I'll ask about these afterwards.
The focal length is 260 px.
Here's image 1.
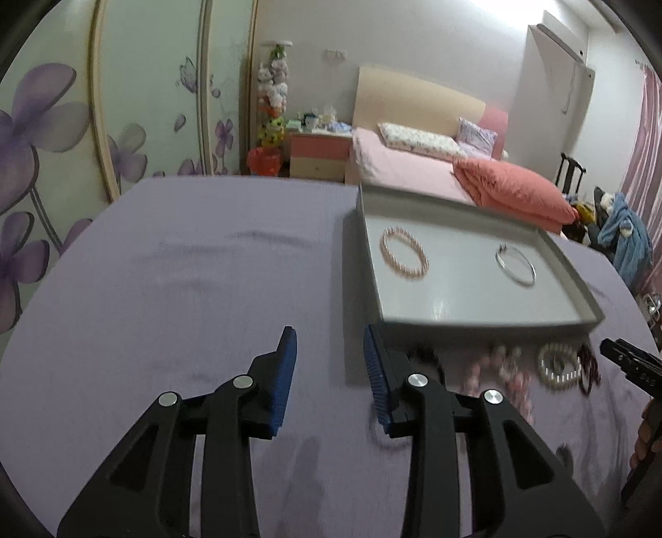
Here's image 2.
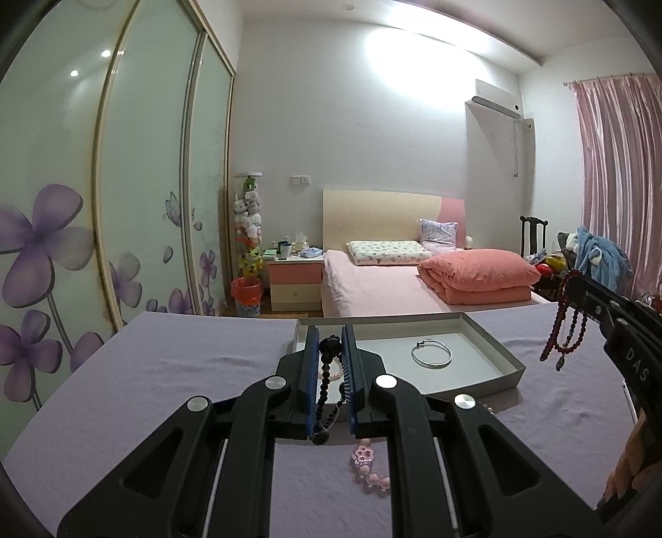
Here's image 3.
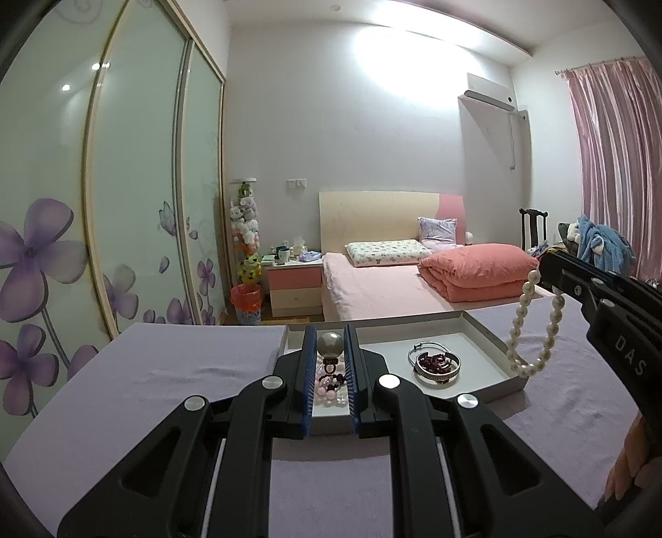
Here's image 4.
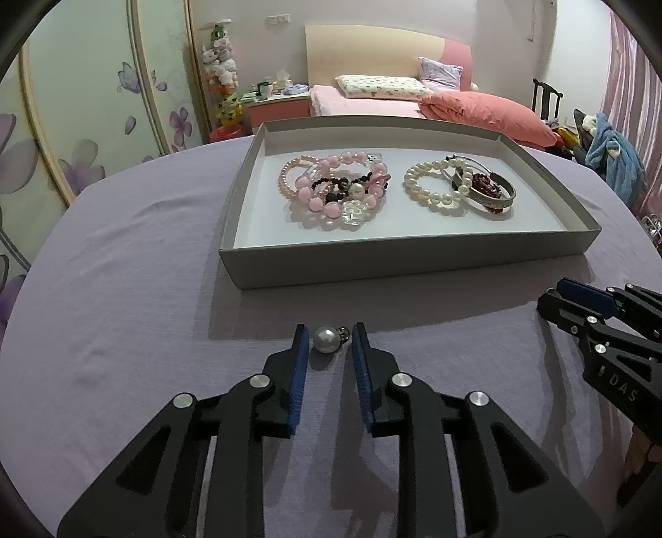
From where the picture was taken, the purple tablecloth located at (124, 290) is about 14.5 cm away.
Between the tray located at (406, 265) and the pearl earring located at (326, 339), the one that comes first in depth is the pearl earring.
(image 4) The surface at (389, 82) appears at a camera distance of 142.6 cm.
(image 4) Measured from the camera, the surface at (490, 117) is 85.3 cm away.
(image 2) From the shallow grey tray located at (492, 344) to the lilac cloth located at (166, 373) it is 51.2 cm.
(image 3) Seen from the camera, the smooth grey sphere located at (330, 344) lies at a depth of 11.7 cm.
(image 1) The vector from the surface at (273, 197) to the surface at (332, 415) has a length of 26.8 cm.
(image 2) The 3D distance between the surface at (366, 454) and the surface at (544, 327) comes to 50.1 cm.
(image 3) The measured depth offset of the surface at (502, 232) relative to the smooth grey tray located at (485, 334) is 213.3 cm.
